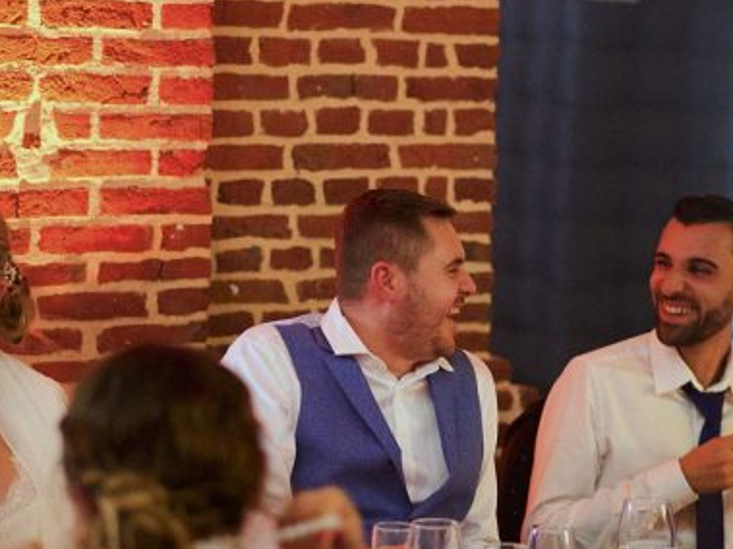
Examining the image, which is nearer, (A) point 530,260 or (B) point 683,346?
(B) point 683,346

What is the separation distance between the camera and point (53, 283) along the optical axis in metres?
4.42

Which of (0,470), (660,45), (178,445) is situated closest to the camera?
(178,445)

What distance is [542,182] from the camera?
345 inches

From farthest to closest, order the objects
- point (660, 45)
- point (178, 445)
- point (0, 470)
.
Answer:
point (660, 45) > point (0, 470) > point (178, 445)

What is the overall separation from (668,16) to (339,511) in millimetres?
6781

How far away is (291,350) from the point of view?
4271 mm

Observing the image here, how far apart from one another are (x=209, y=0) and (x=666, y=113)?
15.1 feet

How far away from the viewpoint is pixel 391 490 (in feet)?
14.1

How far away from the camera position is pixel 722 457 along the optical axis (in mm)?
4209

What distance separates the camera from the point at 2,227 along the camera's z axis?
13.1 feet

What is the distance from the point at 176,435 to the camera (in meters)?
2.03

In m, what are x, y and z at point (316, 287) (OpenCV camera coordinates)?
(-0.11, 0.03, 4.91)

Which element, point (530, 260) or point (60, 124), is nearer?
point (60, 124)

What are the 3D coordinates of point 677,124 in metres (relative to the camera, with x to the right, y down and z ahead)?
(1.29, -0.62, 8.88)

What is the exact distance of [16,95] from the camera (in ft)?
14.2

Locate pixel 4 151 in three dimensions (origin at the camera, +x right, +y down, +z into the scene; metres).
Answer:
(-0.72, -0.24, 4.32)

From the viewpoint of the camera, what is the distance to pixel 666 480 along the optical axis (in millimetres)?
4294

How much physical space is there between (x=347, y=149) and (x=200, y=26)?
55 cm

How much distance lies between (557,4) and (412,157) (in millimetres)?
3845

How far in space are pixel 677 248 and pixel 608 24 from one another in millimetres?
4236

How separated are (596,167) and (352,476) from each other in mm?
4640

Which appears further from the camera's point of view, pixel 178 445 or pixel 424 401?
pixel 424 401
